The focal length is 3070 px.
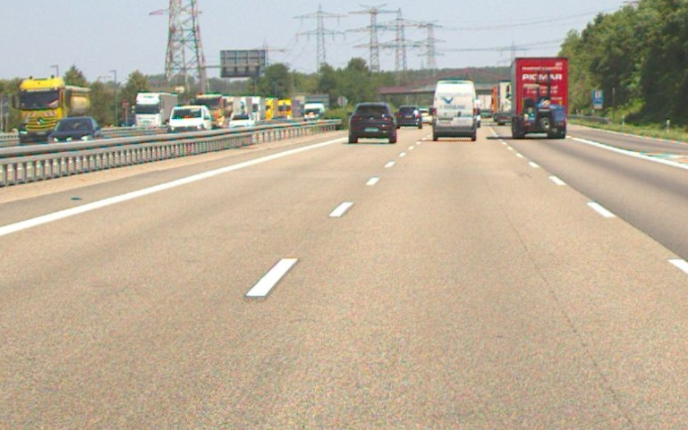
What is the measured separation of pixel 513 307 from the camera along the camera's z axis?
2281 centimetres

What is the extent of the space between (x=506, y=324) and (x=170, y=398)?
5.89 meters

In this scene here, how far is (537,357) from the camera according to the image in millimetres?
18425

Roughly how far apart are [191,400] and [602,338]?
15.4 feet

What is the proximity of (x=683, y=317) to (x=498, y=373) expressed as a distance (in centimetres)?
464

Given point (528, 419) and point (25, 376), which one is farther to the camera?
point (25, 376)

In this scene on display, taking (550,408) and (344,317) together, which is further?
(344,317)

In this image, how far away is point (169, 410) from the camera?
15121 millimetres

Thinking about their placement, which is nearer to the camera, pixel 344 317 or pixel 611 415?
pixel 611 415

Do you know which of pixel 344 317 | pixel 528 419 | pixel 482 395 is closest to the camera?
pixel 528 419

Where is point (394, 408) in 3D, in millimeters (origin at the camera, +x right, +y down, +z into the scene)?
(252, 958, 15275)

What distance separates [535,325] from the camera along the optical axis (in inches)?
816

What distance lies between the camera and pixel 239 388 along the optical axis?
53.5ft

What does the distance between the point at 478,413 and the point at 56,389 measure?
2454 mm

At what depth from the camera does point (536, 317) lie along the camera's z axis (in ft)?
71.2

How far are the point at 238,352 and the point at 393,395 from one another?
2855mm

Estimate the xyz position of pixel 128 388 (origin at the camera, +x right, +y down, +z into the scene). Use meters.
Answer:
(-1.14, 0.91, 16.35)

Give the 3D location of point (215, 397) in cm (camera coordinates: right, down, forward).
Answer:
(-66, 93, 1576)

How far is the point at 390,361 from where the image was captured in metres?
18.0

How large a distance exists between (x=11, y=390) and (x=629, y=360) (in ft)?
12.8

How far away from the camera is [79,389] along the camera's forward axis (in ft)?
53.5

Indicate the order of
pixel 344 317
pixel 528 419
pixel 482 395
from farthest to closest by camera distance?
pixel 344 317 → pixel 482 395 → pixel 528 419

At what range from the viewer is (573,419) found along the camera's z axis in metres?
14.7
